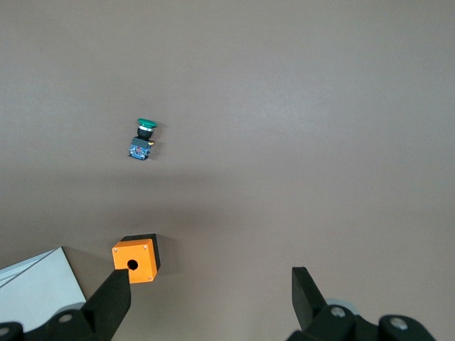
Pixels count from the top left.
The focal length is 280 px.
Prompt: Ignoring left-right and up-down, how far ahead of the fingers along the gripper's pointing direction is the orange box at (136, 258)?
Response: 36 cm forward.

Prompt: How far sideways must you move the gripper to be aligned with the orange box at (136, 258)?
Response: My estimate is 17 cm to the left.

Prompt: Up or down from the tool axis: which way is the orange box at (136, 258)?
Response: Shift down.

